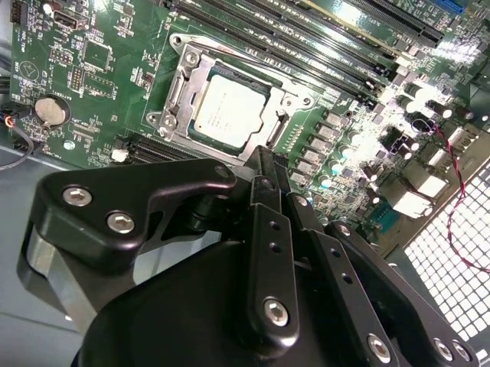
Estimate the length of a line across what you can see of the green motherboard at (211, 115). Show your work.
Physical size: about 32.1 cm
Opposite edges: (28, 115), (484, 115)
Size in pixels = 484 - 28 = 456 px
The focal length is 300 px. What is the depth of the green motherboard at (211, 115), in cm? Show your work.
Distance from the camera = focal length * physical size / size in pixels = 300 * 32.1 / 456 = 21.1 cm
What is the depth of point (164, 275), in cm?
7.0
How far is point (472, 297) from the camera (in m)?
0.173
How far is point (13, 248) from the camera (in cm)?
16.6
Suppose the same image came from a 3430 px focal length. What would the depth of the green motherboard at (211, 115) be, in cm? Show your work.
Distance from the camera = focal length * physical size / size in pixels = 3430 * 32.1 / 456 = 241.5 cm
